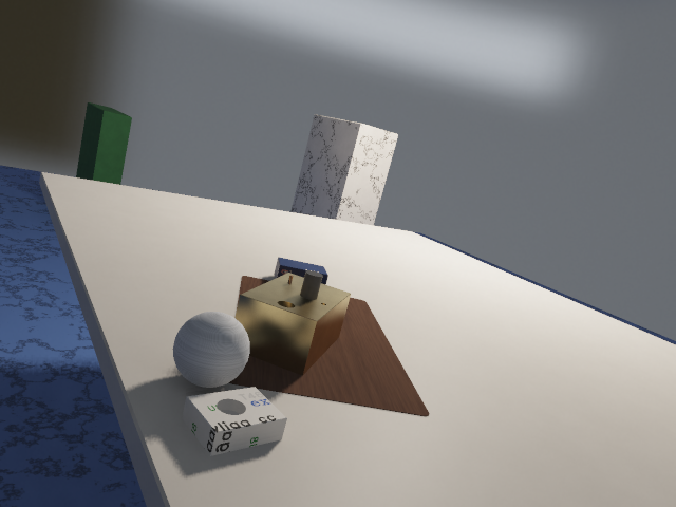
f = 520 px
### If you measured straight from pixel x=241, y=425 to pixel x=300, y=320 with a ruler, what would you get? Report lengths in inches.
6

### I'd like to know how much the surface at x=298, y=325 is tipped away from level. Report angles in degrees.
90

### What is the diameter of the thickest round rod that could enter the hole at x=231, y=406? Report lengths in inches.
1

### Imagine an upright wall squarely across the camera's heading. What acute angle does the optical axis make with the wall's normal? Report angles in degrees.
12

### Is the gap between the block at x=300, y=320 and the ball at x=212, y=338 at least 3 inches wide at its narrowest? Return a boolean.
false

